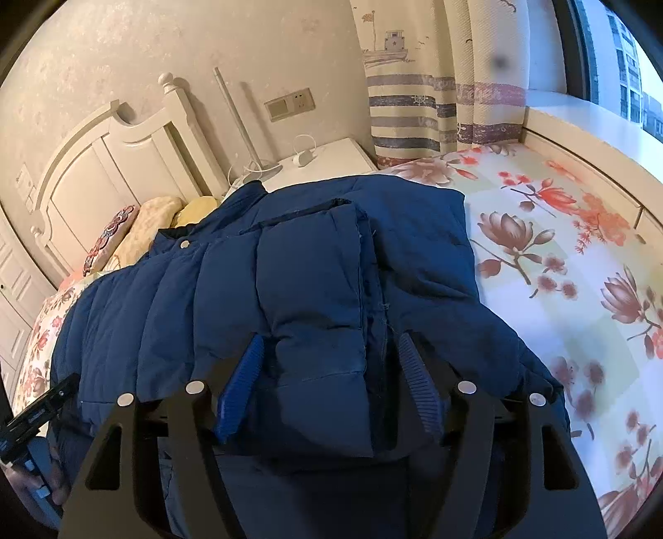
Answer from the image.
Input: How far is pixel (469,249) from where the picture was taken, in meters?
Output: Roughly 0.150 m.
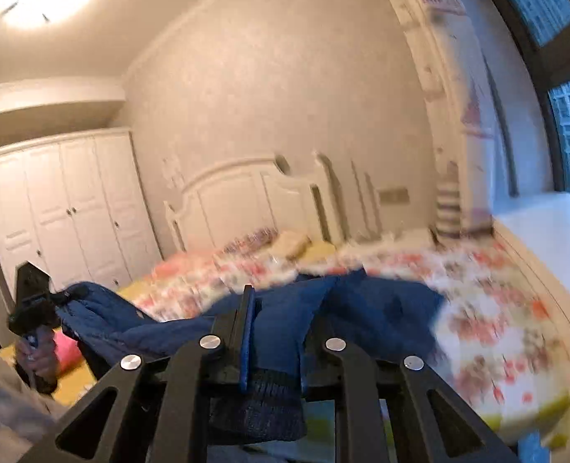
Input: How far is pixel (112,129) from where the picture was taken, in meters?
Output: Roughly 2.121 m.
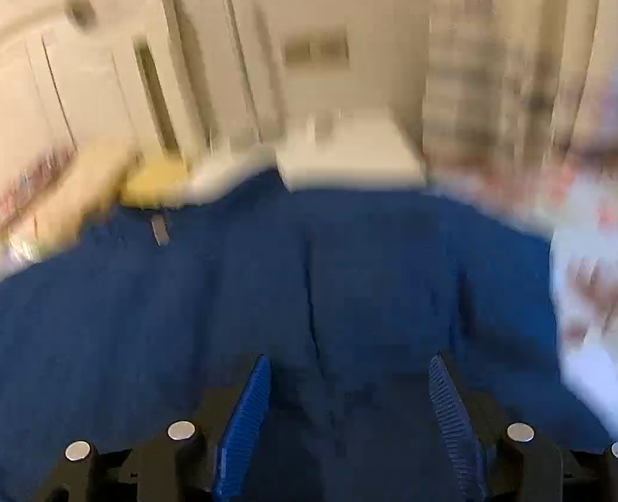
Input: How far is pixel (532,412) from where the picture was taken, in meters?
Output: Roughly 0.105 m.
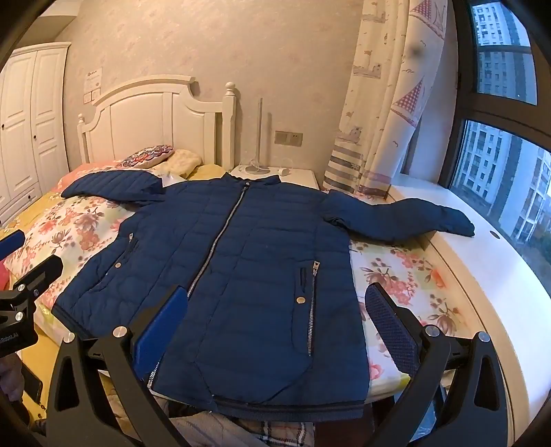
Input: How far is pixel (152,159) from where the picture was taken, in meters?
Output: Roughly 1.014 m.
